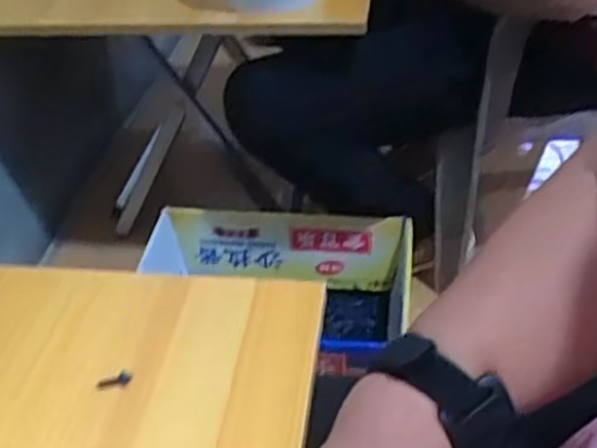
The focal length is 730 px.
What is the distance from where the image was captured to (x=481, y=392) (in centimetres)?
33.4

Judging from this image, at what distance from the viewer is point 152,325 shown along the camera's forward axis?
481 mm

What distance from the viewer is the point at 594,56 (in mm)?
985

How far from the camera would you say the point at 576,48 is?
971 mm

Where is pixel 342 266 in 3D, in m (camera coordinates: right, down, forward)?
(0.067, 0.065, 1.131)

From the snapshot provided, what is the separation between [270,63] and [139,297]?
491 mm

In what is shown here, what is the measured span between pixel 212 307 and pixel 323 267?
2.139 feet

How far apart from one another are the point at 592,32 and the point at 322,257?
0.485m

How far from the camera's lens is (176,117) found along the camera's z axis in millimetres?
1205

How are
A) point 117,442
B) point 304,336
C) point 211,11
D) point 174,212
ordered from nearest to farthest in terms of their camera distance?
point 117,442
point 304,336
point 211,11
point 174,212

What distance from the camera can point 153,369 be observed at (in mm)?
456

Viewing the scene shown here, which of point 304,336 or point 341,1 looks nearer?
point 304,336

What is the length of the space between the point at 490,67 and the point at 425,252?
13.66 inches

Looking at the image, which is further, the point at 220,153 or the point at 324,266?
the point at 220,153

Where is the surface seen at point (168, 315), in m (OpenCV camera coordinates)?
(-0.088, 0.062, 0.488)

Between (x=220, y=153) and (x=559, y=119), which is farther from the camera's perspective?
(x=220, y=153)

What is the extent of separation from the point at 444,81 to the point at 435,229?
235 millimetres

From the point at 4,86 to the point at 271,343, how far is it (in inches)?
43.54

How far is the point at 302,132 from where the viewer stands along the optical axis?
1.015m

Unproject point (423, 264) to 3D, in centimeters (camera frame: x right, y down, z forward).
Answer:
(19.8, 6.4, 117.6)

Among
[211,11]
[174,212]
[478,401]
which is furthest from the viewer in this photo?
[174,212]

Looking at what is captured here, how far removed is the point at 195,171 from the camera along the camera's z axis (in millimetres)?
1340

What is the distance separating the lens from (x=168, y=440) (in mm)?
421
